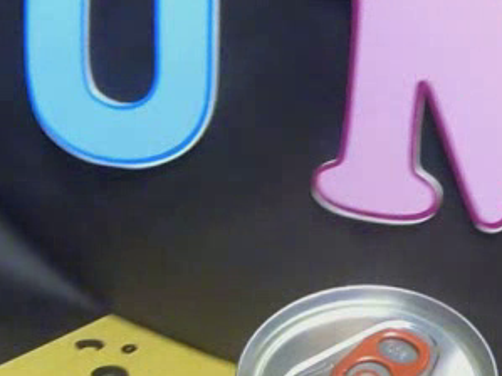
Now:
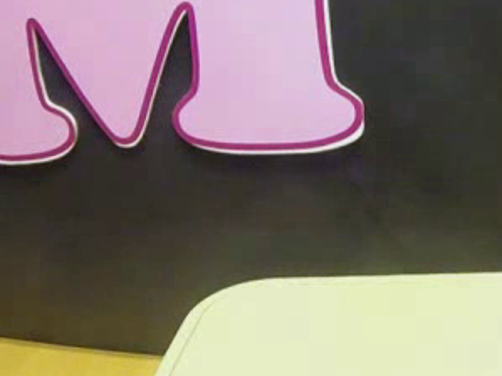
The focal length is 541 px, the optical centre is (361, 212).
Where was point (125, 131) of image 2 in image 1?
[492, 216]
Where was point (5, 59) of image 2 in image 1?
[381, 113]
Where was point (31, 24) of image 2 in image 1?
[421, 86]
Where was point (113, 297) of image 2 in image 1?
hidden
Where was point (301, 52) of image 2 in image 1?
out of view
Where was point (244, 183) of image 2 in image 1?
out of view
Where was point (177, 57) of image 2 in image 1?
out of view
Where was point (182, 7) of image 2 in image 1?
out of view
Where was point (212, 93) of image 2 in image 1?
out of view
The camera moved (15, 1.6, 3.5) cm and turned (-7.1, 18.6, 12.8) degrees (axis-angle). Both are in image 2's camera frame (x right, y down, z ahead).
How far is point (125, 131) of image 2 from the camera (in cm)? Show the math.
Same point in image 1: (492, 216)
Lens distortion: too large to triangulate
Estimated depth ≈ 40.9 cm
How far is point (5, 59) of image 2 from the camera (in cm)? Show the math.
Same point in image 1: (381, 113)
Lens distortion: too large to triangulate
Estimated depth ≈ 36.4 cm
